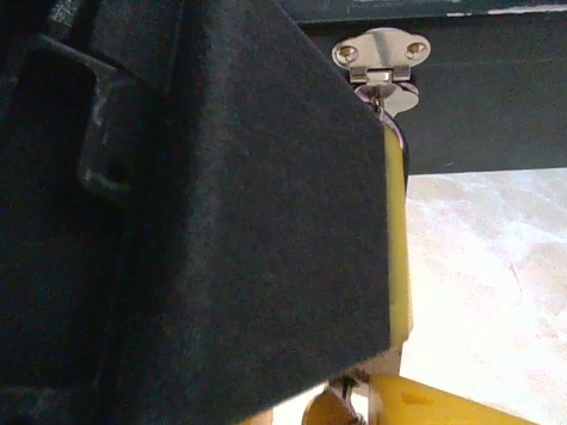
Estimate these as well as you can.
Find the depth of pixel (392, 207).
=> 6.6 cm.
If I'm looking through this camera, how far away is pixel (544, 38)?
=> 10.1 cm.
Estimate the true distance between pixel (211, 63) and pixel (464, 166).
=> 14.2 cm.
